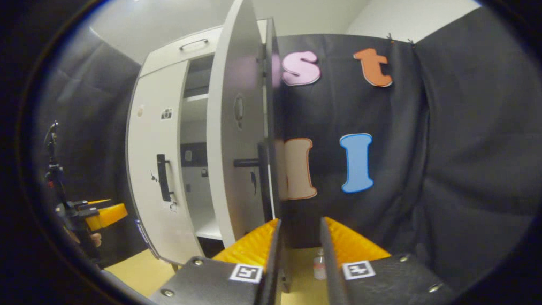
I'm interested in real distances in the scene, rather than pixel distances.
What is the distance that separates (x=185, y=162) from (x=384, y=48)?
4.525ft

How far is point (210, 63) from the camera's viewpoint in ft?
1.565

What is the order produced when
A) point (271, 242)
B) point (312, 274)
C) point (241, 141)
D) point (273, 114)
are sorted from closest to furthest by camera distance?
point (271, 242), point (241, 141), point (273, 114), point (312, 274)

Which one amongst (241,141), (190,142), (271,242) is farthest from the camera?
(190,142)

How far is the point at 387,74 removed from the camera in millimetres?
724

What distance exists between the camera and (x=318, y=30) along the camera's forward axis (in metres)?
1.872

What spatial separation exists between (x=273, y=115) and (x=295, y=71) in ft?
1.752

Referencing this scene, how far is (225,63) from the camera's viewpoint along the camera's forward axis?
172 mm

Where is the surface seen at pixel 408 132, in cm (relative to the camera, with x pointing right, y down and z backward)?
(70.1, -11.3, -67.3)

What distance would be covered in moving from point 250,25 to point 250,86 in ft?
0.548

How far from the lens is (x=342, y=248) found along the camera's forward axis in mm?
86

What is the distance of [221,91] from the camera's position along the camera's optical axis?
0.170 metres

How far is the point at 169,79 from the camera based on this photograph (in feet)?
1.452

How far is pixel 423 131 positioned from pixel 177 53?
3.905ft

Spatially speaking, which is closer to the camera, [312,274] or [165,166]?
[165,166]

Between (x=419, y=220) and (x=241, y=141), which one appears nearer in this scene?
(x=241, y=141)

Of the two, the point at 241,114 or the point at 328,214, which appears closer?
the point at 241,114

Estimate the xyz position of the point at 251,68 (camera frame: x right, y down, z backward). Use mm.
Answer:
(-46, -192, -310)

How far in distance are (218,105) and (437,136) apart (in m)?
1.009

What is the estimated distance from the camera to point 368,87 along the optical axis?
2.423ft

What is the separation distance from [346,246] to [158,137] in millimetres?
558

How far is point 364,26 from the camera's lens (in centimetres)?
128.6

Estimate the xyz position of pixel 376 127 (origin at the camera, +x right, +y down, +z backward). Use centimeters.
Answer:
(53.2, -14.7, -74.3)
